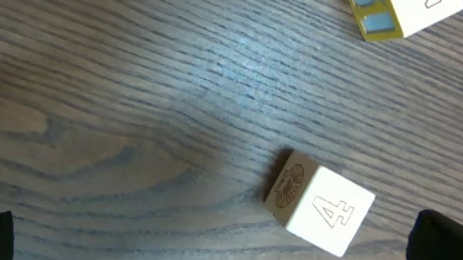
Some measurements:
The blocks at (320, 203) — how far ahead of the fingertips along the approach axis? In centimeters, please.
5.5 cm

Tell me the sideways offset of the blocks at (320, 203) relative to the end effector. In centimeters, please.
right: 5.2 cm

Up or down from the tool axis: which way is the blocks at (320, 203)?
down

